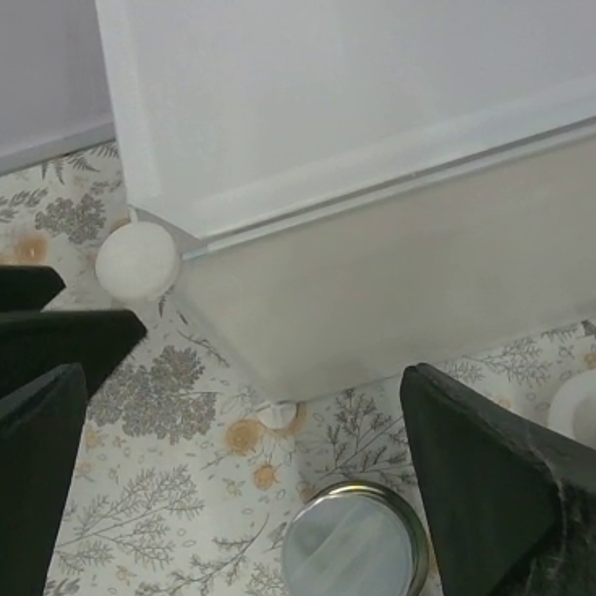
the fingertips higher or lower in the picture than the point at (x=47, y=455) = higher
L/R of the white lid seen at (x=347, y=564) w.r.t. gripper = right
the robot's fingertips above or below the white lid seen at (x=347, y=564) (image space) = above
